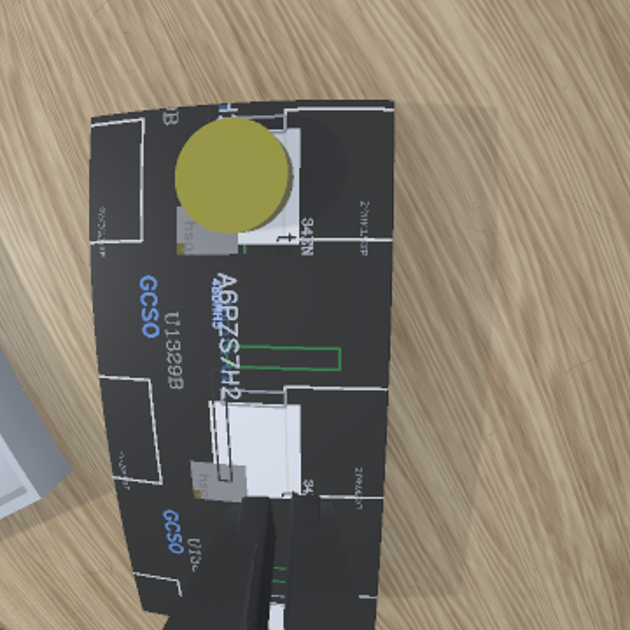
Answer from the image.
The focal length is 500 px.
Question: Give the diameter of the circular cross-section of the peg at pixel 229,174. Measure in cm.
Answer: 3.2cm

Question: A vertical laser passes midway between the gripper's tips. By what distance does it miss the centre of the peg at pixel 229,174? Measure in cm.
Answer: 7.1cm

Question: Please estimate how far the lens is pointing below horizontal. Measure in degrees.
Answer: 78°

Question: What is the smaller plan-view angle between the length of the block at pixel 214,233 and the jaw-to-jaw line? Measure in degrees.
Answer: 87°

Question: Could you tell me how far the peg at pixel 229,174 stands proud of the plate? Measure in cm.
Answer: 1.1cm

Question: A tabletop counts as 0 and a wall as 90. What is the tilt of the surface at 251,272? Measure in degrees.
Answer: 0°

